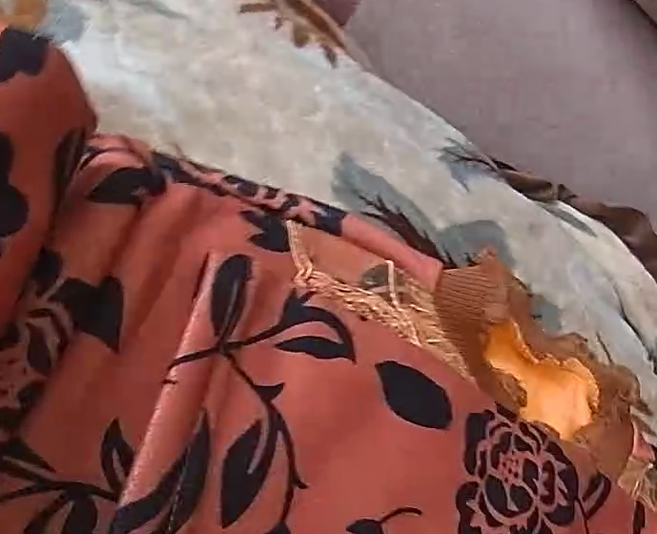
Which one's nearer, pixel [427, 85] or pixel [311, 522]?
Pixel [311, 522].
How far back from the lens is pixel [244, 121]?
~24.7 cm.
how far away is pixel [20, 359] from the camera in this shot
~12.3 cm.
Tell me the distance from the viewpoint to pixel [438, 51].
~38.6 cm.
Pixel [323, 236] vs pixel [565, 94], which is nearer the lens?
Pixel [323, 236].
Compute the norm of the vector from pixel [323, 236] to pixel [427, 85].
~22.9 cm.
